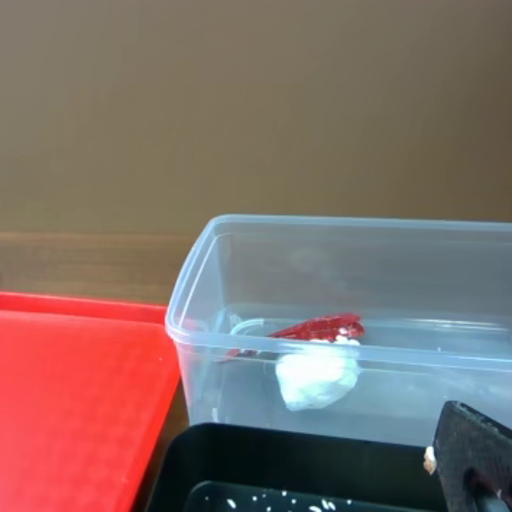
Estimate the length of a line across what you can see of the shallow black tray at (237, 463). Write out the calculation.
Actual size ≈ 14.6 cm
Edges: (162, 467), (421, 467)
Size in the image = 421 - 162 = 259 px
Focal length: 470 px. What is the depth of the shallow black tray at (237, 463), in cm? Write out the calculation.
Depth = focal length * actual size / size in the image = 470 * 14.6 / 259 = 26.5 cm
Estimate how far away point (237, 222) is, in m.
0.41
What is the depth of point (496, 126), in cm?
53.3
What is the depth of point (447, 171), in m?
0.56
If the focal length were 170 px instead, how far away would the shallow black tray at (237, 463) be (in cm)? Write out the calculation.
Depth = focal length * actual size / size in the image = 170 * 14.6 / 259 = 9.6 cm
